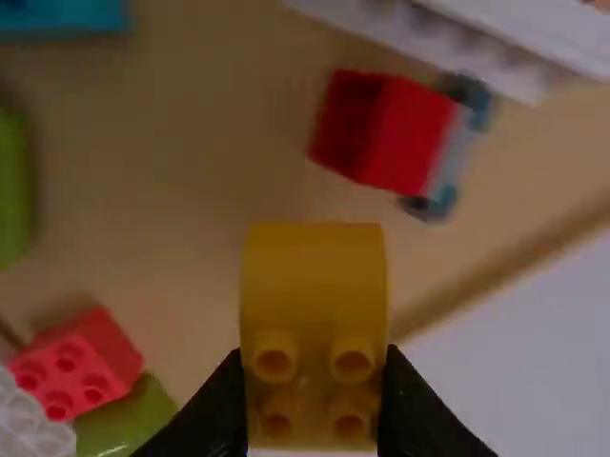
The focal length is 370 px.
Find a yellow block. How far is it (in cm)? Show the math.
Position in the image: (313, 286)
Edge pixels: (240, 335), (387, 337)
Apparent span = √((387 - 240)² + (337 - 335)²) = 147 px
Physical span ≈ 3.2 cm
Depth = focal length × physical span / apparent span = 370 × 3.2 / 147 = 8.1 cm
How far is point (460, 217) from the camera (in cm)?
15.1
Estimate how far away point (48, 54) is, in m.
0.119
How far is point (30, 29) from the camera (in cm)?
10.5
